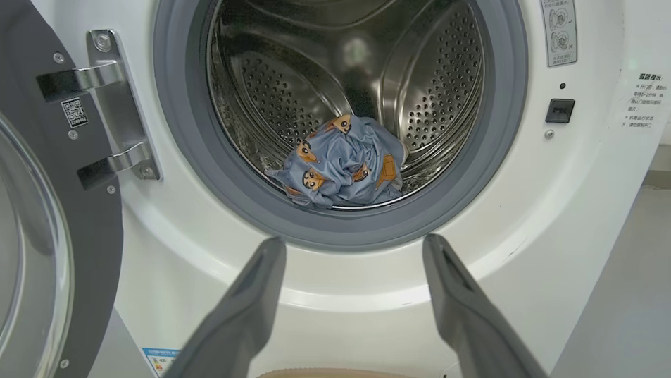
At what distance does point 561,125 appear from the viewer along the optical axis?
29.5 centimetres

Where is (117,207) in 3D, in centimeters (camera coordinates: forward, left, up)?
(31.4, 19.1, -1.6)

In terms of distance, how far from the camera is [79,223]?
0.279 meters

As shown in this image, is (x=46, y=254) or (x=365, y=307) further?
(x=365, y=307)

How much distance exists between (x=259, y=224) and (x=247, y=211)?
0.019 meters

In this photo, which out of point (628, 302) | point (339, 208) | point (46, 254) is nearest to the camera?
point (46, 254)

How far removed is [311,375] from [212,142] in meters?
0.302

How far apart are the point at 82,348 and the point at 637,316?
2.842ft

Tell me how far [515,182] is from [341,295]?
233mm

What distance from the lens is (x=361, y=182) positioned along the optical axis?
0.435 meters

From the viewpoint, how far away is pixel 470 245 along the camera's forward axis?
367 mm

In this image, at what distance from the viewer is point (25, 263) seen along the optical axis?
22.6cm

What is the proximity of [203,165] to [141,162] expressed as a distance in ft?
0.191

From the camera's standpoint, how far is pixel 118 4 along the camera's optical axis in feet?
0.915

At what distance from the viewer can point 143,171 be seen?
13.77 inches

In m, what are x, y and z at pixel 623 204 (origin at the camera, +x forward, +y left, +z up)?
(0.309, -0.279, -0.016)

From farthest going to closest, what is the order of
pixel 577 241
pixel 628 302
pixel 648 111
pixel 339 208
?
pixel 628 302 > pixel 339 208 > pixel 577 241 > pixel 648 111

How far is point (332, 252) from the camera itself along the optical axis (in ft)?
1.291

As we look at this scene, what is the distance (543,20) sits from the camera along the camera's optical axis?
0.256 m

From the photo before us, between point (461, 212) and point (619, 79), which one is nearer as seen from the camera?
point (619, 79)

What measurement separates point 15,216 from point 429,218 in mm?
326

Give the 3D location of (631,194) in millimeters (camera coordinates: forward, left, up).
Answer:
(303, -283, -5)

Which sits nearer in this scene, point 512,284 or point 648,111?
point 648,111
